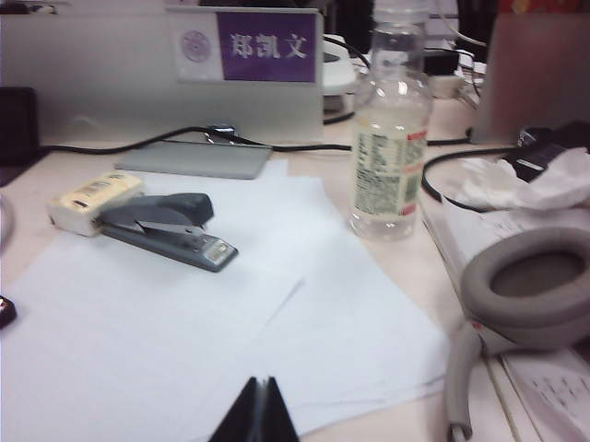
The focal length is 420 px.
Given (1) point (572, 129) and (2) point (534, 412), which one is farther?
(1) point (572, 129)

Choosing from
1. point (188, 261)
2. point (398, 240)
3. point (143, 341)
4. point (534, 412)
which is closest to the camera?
point (534, 412)

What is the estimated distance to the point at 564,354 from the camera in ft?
0.889

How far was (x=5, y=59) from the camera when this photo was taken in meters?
0.554

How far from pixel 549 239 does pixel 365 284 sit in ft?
0.440

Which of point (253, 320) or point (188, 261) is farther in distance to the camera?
point (188, 261)

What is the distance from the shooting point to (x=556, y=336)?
0.251m

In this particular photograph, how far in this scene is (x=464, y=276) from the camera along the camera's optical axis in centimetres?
28.9

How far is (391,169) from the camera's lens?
1.149ft

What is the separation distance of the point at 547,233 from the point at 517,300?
0.067 metres

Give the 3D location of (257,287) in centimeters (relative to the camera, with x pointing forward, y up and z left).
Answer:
(33.6, -5.5, 3.4)

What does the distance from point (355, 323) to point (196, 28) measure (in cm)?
41.1

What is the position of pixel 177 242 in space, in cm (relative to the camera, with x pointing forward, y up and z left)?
(37.0, -2.0, 10.8)

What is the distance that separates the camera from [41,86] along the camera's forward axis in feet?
1.878

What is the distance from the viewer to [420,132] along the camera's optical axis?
1.117ft

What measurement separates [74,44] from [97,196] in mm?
263

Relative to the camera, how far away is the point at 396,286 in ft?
1.097

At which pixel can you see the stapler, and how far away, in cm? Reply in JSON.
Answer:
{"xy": [167, 231], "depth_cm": 38.1}
